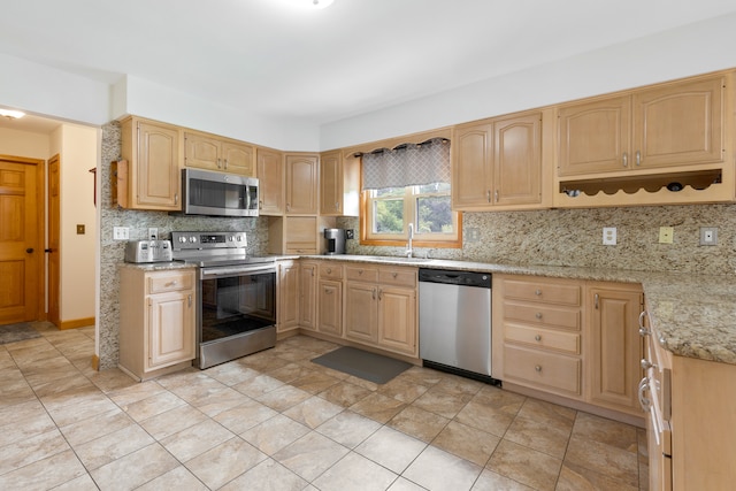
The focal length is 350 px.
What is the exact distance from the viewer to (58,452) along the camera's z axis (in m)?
1.86

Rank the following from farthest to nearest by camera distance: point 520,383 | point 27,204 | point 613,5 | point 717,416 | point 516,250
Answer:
point 27,204 > point 516,250 > point 520,383 > point 613,5 > point 717,416

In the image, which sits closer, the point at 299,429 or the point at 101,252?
the point at 299,429

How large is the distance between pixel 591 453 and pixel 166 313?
3.03 metres

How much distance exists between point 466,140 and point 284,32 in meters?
1.67

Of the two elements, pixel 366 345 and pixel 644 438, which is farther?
pixel 366 345

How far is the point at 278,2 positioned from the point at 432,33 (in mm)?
974

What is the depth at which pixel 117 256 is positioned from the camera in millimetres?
3051

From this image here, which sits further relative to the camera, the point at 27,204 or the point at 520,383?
the point at 27,204

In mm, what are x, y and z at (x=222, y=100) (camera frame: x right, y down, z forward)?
(-1430, -1425, 3441)

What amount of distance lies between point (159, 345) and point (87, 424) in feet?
2.36

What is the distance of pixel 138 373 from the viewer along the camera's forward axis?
9.12 feet

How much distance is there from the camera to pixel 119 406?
7.72ft

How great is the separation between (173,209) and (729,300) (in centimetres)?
371

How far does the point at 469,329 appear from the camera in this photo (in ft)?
9.05

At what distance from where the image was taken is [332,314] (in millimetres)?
3656

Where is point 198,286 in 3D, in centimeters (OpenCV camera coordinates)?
(-144, 35, 297)

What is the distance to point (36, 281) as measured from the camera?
4.56m

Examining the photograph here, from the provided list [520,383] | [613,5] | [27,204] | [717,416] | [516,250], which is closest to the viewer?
[717,416]

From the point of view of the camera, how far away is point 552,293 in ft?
7.84

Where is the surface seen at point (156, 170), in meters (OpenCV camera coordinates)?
(-1.84, -0.65, 3.05)

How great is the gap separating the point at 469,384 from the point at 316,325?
1.74m

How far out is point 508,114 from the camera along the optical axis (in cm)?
283
